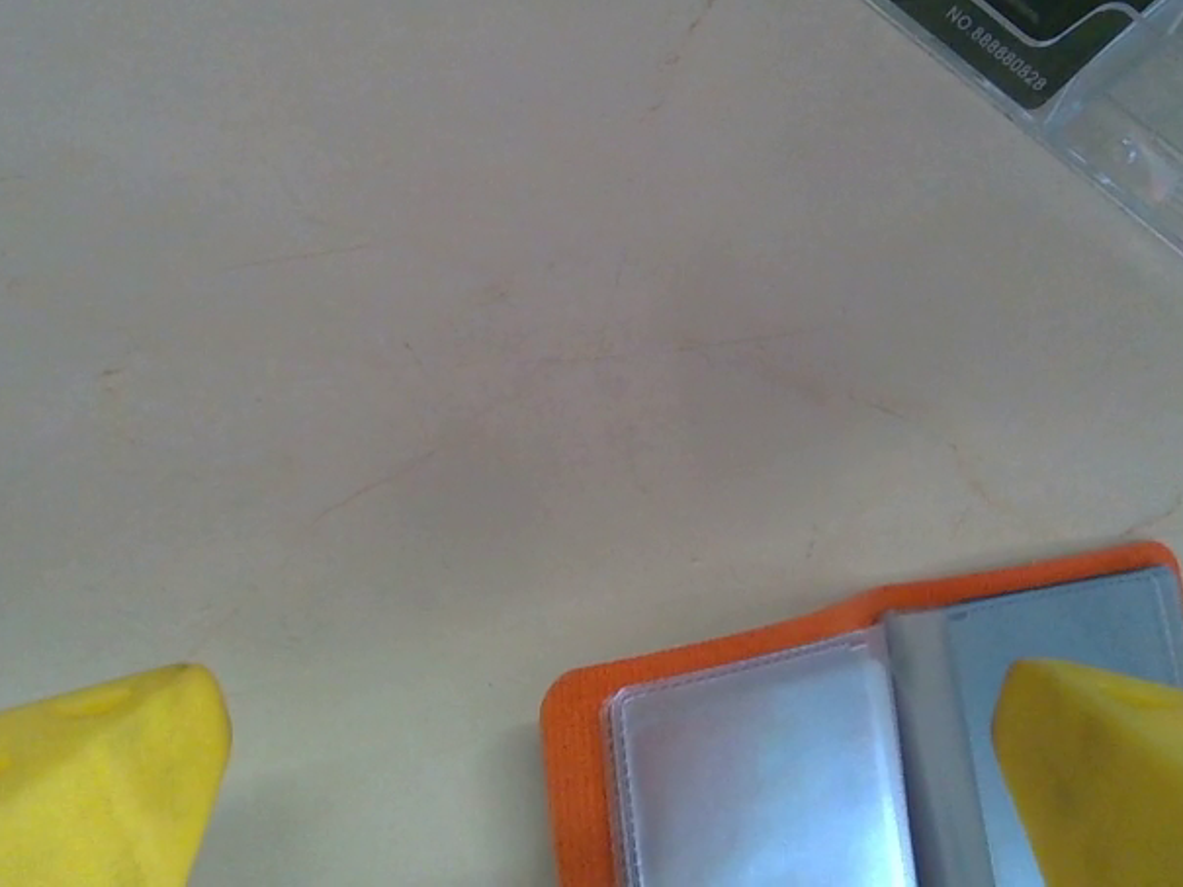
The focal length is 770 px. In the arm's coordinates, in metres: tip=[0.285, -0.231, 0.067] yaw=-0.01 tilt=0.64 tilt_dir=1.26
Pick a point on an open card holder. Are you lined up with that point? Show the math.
Open card holder: at (751, 772)
Spot straight below the gripper: (550, 649)
Offset right in the picture ~ 0.036 m
Offset up in the picture ~ -0.023 m
Picture right, in the arm's axes = (cos(yaw), sin(yaw)) = (cos(-0.01), sin(-0.01)) = (1.000, -0.010)
Picture up, in the arm's axes = (-sin(yaw), cos(yaw)) = (0.010, 1.000)
Move = offset right * picture right + offset up * picture up = 0.036 * (1.000, -0.010) + (-0.023) * (0.010, 1.000) = (0.036, -0.023) m
Target = tip + move = (0.285, -0.231) + (0.036, -0.023) = (0.321, -0.254) m
Length of the move = sqrt(0.036**2 + (-0.023)**2) = 0.043 m
Lined up (within 0.02 m)? 0.043 >= 0.02, so no
